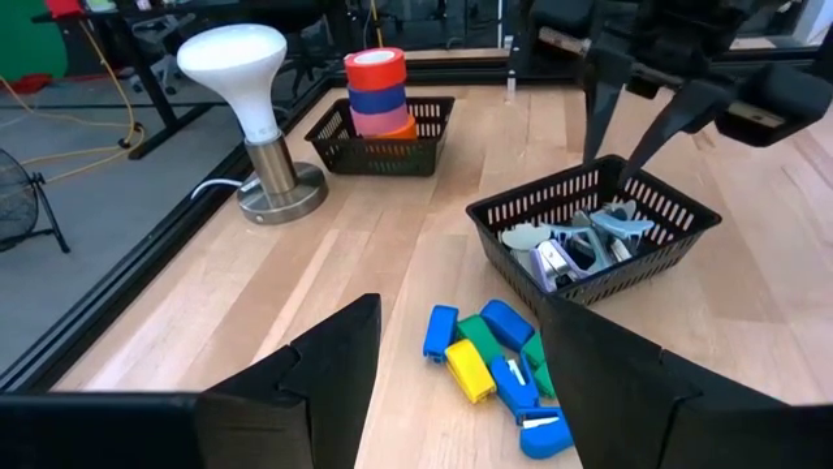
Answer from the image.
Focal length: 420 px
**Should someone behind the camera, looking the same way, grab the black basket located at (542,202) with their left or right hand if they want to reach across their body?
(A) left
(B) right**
(A)

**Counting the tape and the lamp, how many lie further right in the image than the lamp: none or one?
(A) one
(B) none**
(A)

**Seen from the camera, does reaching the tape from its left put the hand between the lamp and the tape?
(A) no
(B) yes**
(B)

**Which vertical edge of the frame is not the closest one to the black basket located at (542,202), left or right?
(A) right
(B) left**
(B)

